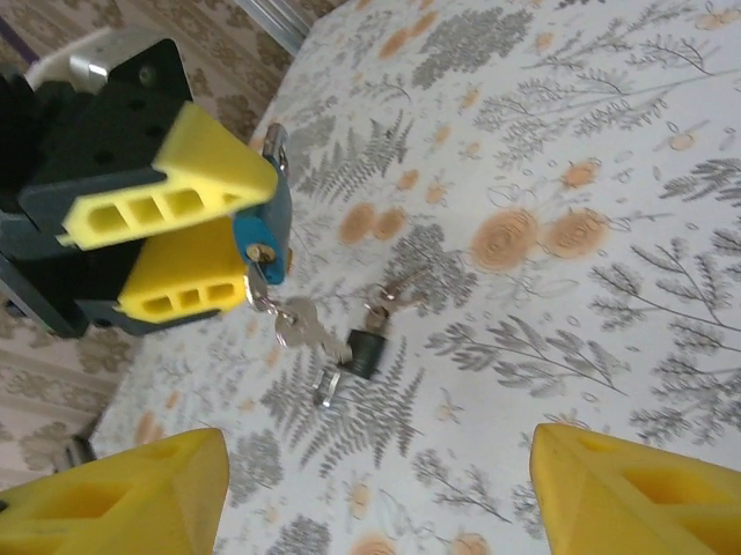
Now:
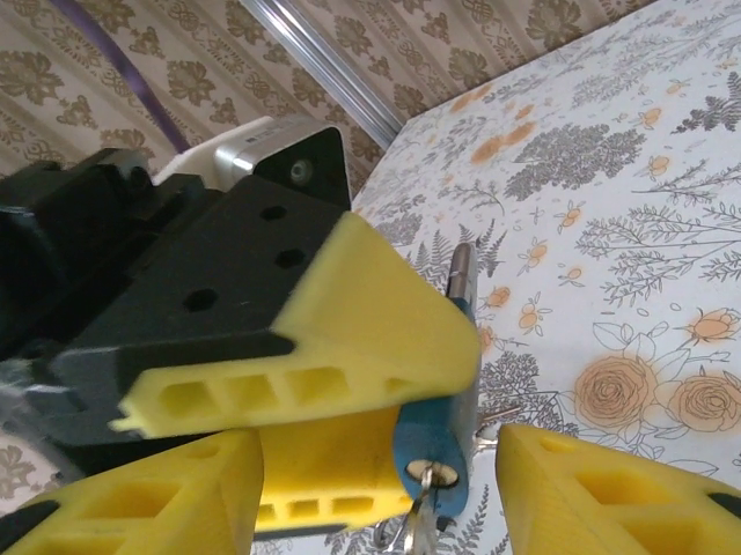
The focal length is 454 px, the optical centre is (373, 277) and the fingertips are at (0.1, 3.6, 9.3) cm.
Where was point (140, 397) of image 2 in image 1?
[75, 217]
